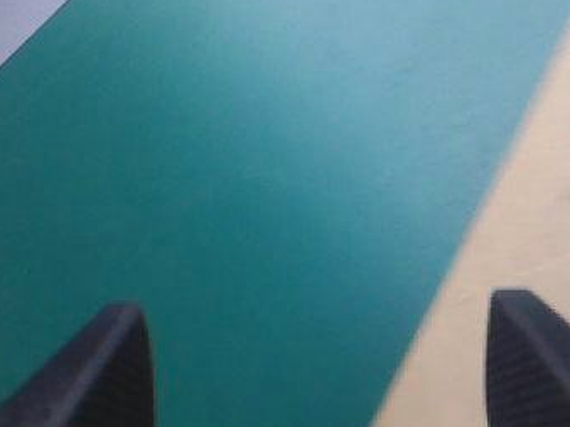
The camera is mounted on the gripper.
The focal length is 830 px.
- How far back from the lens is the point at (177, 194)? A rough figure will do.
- 542 millimetres
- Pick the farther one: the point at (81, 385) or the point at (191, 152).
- The point at (191, 152)
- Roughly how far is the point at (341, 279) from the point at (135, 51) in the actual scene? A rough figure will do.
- 235 millimetres
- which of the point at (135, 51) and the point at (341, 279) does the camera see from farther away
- The point at (135, 51)
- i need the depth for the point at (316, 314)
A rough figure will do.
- 479 millimetres
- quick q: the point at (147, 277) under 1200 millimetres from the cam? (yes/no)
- Yes
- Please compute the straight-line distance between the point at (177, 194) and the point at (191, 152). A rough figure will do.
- 29 millimetres
